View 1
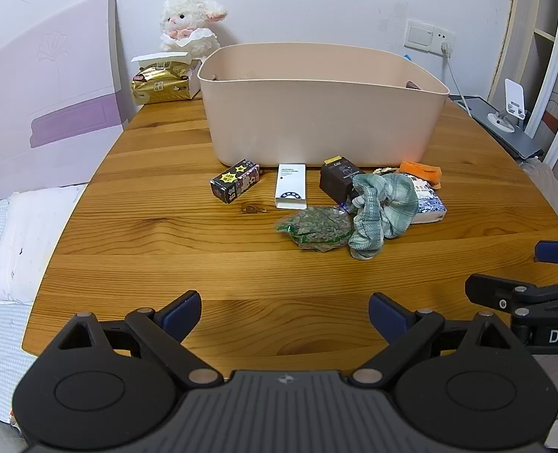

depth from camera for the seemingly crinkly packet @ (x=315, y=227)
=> ~241 mm
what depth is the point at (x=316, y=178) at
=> ~330 mm
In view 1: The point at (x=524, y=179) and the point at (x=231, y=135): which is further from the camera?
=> The point at (x=524, y=179)
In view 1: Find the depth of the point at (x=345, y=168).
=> ~294 mm
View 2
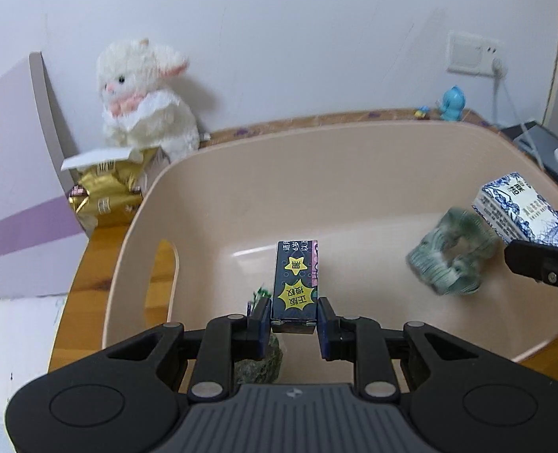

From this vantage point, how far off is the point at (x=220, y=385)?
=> ~62 mm
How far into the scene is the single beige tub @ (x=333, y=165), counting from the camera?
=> ~257 mm
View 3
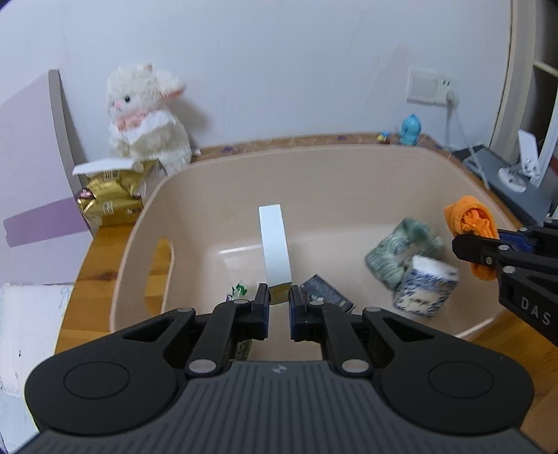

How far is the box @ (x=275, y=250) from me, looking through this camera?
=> ~152 mm
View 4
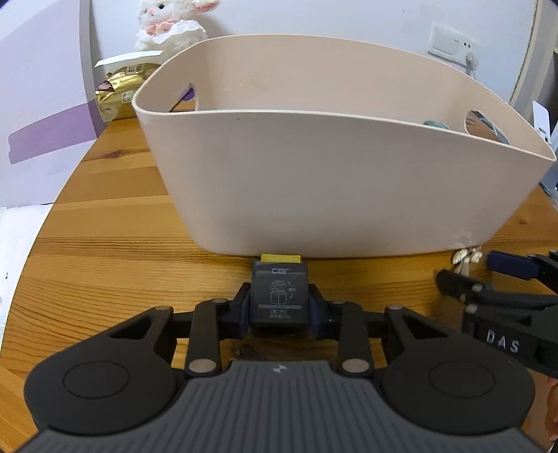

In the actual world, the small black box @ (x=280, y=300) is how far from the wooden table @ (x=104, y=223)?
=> ~188 mm
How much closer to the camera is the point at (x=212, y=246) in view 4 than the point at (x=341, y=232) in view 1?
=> 74 mm
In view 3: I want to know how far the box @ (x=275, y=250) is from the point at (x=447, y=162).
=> ~216 mm
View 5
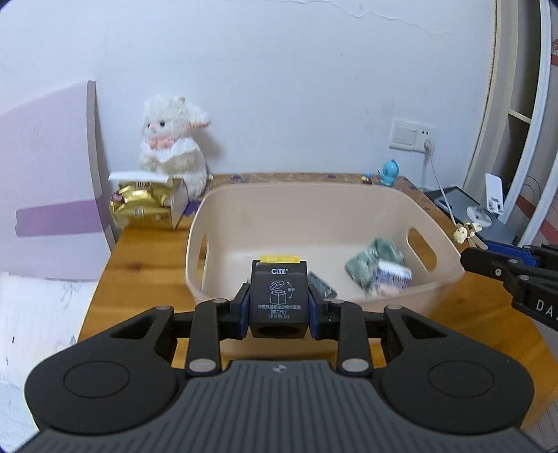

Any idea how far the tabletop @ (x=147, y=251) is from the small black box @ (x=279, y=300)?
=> ~359 mm
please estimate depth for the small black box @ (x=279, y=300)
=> ~133 mm
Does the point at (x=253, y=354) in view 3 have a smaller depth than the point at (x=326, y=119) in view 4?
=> No
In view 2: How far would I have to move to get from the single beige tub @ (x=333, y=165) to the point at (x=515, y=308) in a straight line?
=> ~214 mm
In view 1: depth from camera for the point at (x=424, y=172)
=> ~296 mm
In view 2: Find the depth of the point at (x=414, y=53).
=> ~461 mm
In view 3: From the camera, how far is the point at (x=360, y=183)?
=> ~281 mm
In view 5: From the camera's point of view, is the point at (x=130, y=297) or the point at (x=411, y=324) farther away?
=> The point at (x=130, y=297)
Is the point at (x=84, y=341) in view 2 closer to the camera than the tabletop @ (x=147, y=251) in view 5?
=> Yes
